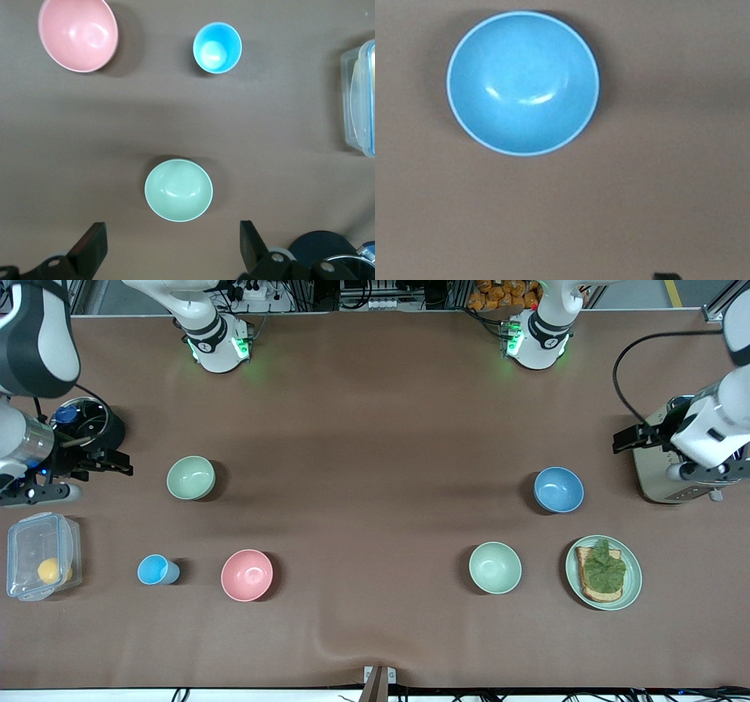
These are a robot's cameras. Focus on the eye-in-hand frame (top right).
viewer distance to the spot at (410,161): 560 millimeters
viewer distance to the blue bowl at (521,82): 518 millimeters
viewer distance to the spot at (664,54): 524 millimeters
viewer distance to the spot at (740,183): 578 millimeters
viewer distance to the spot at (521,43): 505 millimeters
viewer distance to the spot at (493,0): 500 millimeters
